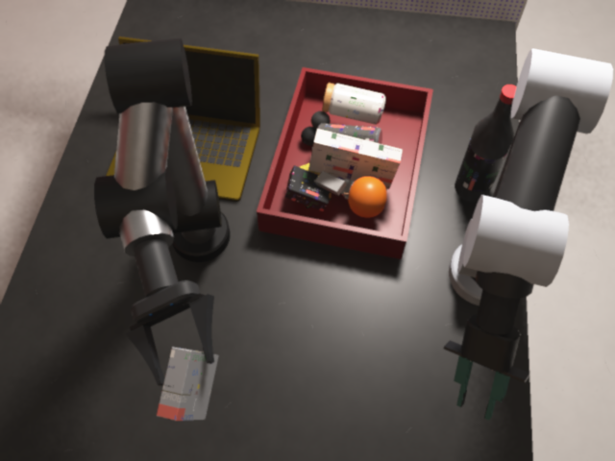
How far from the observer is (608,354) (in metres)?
1.895

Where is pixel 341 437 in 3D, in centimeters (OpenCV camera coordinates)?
(6.0, 36.2, 109.6)

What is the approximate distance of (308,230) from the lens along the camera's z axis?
1.259 meters

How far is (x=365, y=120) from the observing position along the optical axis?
1356mm

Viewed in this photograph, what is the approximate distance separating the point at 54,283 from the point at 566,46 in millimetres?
2200

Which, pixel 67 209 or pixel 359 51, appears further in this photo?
pixel 359 51

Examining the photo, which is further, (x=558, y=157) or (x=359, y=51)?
(x=359, y=51)

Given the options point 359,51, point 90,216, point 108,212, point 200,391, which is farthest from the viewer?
point 359,51

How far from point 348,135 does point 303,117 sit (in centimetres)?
18.6

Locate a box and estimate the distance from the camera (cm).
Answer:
[306, 189], 128.1 cm

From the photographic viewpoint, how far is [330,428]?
110.3 centimetres

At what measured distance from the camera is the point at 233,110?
140.7cm

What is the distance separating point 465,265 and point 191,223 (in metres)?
0.528

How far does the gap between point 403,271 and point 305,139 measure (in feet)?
1.206

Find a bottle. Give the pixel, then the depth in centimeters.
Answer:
(486,150), 119.1 centimeters

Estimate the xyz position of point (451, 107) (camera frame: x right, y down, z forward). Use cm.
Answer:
(33.8, -29.0, 147.5)

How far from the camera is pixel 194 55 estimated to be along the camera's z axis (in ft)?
4.324

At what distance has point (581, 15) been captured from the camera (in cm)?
263.8

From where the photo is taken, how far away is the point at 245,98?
4.516 ft
